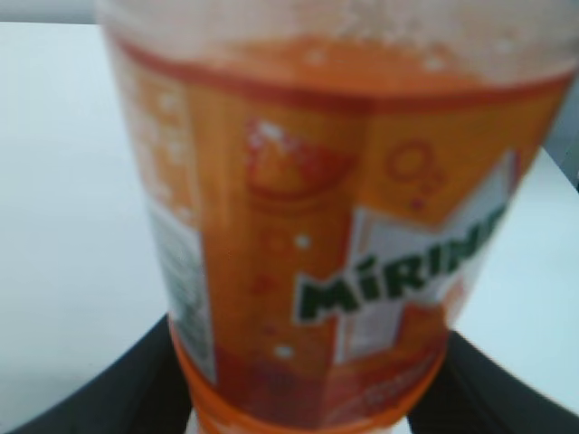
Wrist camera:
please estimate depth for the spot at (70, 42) Somewhere near 426 mm.
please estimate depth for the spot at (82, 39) Somewhere near 432 mm.
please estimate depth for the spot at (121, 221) Somewhere near 251 mm.
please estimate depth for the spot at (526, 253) Somewhere near 246 mm.
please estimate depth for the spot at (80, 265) Somewhere near 226 mm.
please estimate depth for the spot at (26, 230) Somewhere near 244 mm.
